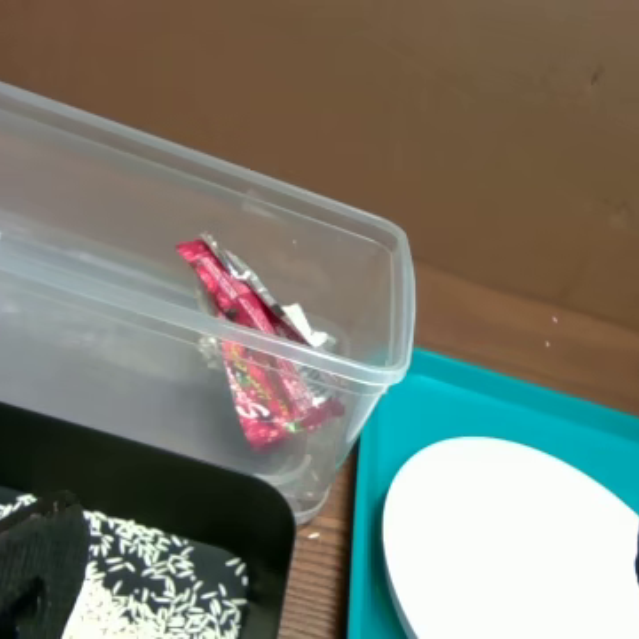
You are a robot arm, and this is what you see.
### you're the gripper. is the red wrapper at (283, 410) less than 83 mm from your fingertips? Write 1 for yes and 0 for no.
0

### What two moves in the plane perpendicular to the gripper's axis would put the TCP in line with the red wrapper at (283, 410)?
left: 36 mm; down: 75 mm

